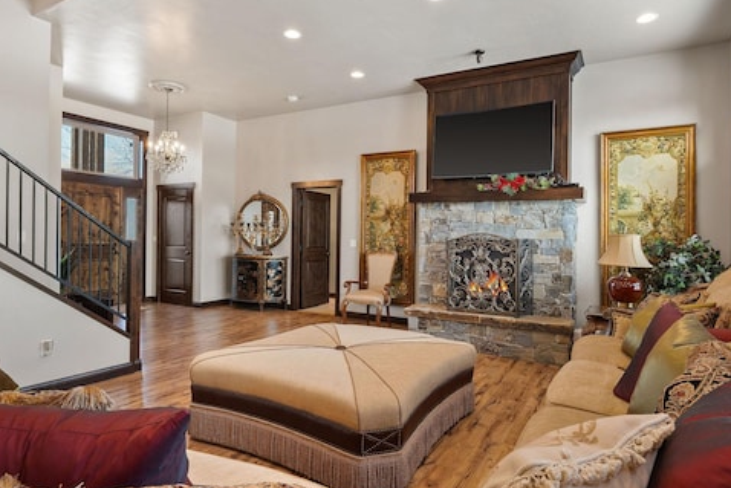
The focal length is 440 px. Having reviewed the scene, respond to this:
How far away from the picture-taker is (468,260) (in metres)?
5.05

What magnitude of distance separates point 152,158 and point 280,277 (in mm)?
2596

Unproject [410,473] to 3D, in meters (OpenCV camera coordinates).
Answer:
(0.22, 1.10, 2.10)

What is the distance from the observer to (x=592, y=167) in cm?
476

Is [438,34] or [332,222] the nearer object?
[438,34]

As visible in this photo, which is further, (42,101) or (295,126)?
(295,126)

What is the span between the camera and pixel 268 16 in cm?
400

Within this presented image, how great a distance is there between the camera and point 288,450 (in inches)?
85.4

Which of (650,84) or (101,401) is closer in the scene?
(101,401)

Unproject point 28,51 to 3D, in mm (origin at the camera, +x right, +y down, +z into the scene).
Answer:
(-3122, -1789, 4157)

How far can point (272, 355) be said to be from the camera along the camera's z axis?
2.52 metres

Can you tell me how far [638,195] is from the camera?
4.49 meters

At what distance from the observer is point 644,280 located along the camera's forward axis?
437cm

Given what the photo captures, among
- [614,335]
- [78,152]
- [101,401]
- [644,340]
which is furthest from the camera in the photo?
[78,152]

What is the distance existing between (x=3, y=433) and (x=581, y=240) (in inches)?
199

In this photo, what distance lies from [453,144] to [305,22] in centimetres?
216

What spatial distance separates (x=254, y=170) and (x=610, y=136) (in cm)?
536

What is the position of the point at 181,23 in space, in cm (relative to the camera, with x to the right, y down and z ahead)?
(-174, -208, 419)

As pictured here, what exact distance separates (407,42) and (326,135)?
2.58 meters

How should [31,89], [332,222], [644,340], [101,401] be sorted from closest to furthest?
[101,401]
[644,340]
[31,89]
[332,222]

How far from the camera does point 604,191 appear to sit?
15.2 feet

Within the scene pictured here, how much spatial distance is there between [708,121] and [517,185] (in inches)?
75.3

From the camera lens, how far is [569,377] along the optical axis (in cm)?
216
